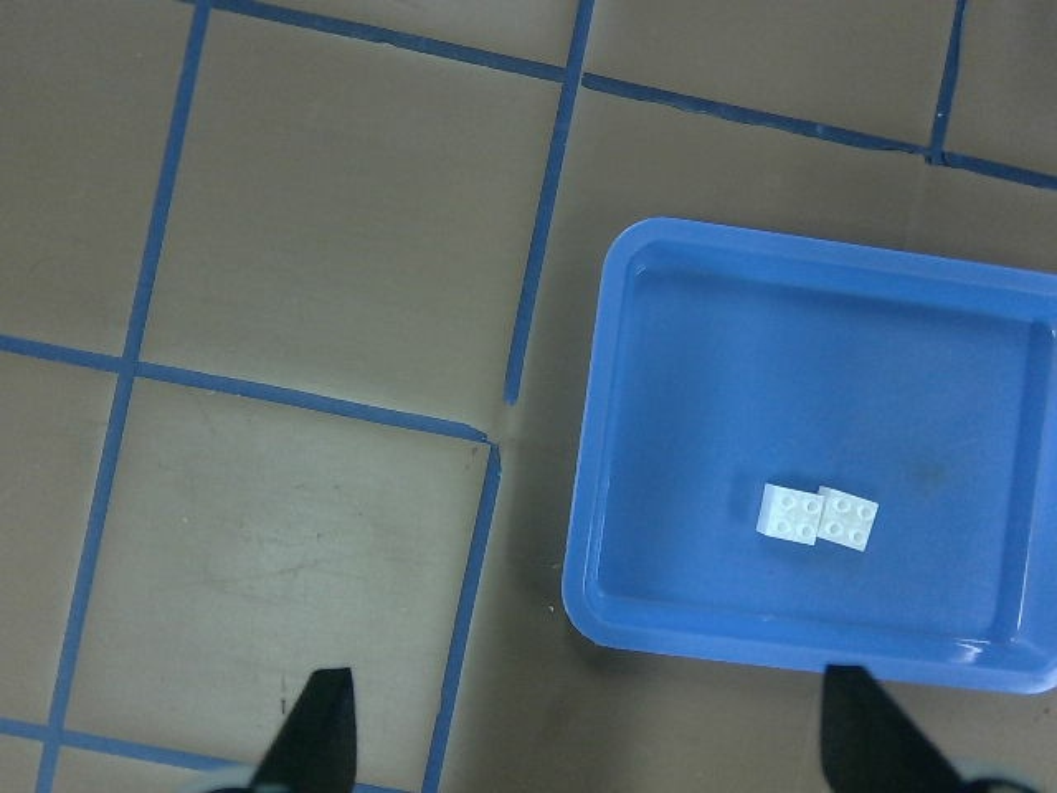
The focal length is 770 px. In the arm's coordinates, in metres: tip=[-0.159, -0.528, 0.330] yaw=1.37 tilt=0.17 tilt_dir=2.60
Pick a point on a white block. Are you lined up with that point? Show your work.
White block: at (790, 512)
Spot straight below the gripper: (528, 512)
Gap right in the image ≈ 0.164 m
Gap up in the image ≈ -0.002 m
Image right, in the arm's axes = (cos(yaw), sin(yaw)) = (cos(1.37), sin(1.37)) = (0.199, 0.980)
Image up, in the arm's axes = (-sin(yaw), cos(yaw)) = (-0.980, 0.199)
Move = gap right * image right + gap up * image up = 0.164 * (0.199, 0.980) + (-0.002) * (-0.980, 0.199) = (0.035, 0.160) m
Target = tip + move = (-0.159, -0.528) + (0.035, 0.160) = (-0.124, -0.368) m
Length of the move = sqrt(0.035^2 + 0.160^2) = 0.164 m
Lined up (within 0.02 m)? 0.164 >= 0.02, so no
